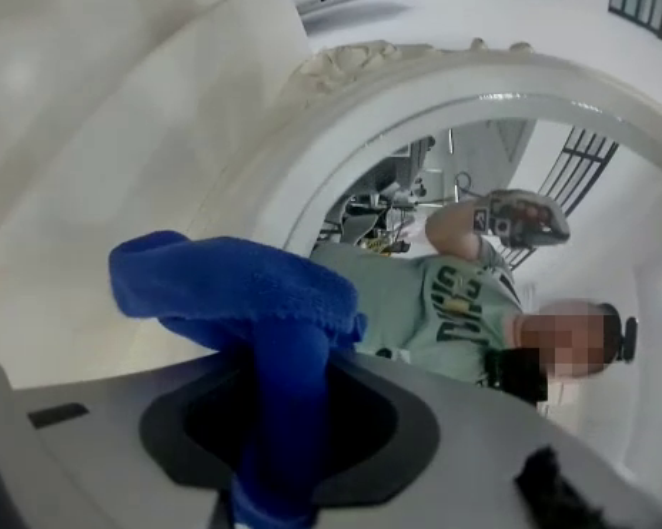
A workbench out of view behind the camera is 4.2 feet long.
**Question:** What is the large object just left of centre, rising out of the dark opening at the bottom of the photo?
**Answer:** A blue cloth

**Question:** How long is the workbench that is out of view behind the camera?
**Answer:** The workbench is 4.2 feet long.

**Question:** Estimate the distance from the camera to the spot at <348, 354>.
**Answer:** around 96 mm

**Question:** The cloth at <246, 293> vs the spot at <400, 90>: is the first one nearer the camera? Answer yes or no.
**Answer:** yes

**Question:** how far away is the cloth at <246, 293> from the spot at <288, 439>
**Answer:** around 61 mm

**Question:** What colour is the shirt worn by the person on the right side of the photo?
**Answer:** Light green

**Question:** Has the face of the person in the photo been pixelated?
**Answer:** Yes, the person's face is covered by pixelation.

